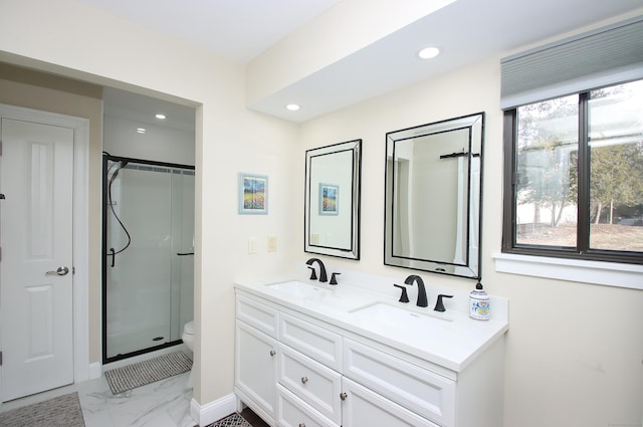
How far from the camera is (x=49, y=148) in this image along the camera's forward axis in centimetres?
236

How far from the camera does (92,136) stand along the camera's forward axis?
2.56 meters

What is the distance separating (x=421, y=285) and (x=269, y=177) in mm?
1457

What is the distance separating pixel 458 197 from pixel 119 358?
334 centimetres

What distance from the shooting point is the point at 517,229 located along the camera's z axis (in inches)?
58.7

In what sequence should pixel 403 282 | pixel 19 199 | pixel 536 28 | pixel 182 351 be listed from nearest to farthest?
1. pixel 536 28
2. pixel 403 282
3. pixel 19 199
4. pixel 182 351

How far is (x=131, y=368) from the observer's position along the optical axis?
2.76 meters

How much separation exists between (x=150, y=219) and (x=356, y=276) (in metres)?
2.42

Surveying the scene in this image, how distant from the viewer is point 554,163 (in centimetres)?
141

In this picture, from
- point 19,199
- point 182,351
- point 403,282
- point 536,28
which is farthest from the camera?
point 182,351

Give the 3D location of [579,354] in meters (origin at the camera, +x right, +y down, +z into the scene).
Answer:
(1.12, 0.61, 1.29)

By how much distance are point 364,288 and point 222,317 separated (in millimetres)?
1066

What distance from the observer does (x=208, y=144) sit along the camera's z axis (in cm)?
212

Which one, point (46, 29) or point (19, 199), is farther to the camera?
point (19, 199)

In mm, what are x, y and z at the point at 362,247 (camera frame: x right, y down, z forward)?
(297, 249, 2170)

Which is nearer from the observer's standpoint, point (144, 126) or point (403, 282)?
point (403, 282)

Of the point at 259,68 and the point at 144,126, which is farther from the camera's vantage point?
the point at 144,126

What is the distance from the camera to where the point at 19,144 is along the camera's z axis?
224 centimetres

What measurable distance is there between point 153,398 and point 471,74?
10.2 feet

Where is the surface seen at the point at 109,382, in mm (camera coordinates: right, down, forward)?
(-1794, 1425, 2512)

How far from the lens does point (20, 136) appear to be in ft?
7.36

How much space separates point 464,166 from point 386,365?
110 centimetres

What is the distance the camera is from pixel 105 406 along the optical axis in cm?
220
